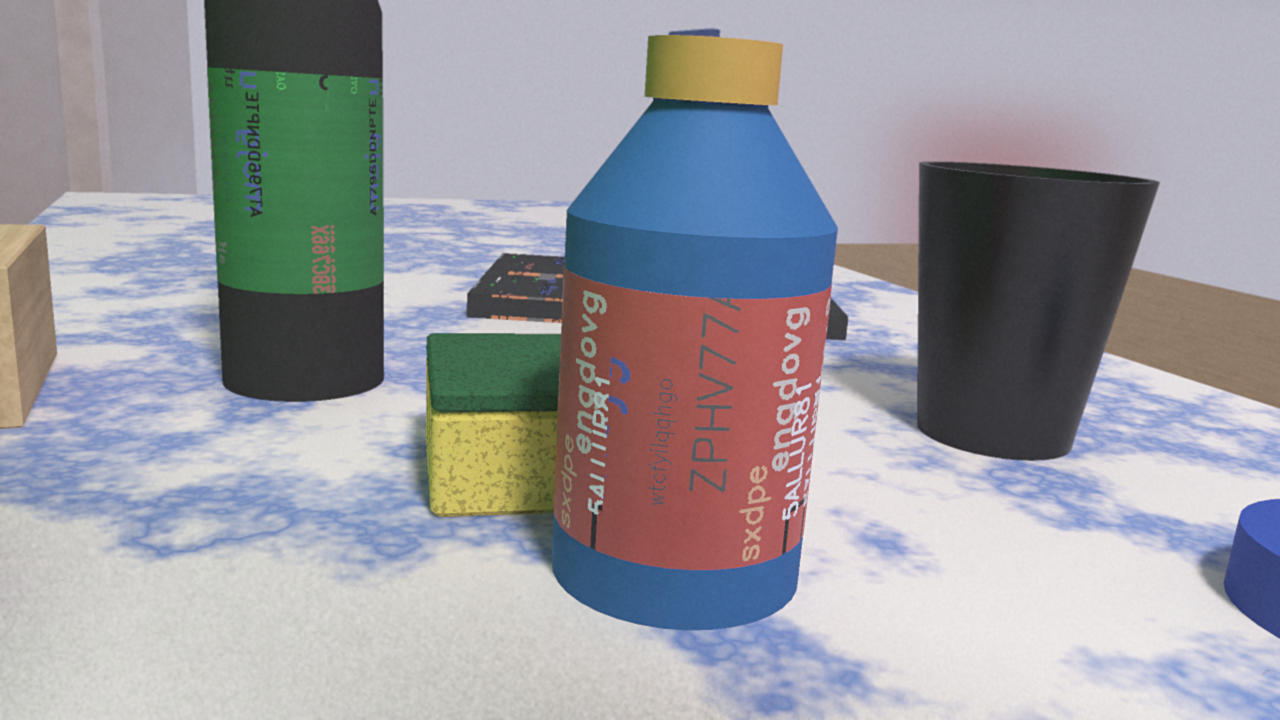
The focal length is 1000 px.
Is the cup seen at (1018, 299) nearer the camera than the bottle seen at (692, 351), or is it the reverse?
I'd say the bottle.
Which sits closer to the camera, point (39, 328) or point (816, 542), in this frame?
Point (816, 542) is nearer.
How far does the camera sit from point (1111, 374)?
Around 47.7 cm.
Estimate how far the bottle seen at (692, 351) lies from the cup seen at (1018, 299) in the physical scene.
Best guess: 16.8 cm.
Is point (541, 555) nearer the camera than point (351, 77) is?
Yes
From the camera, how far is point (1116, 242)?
Maybe 32.4 cm.
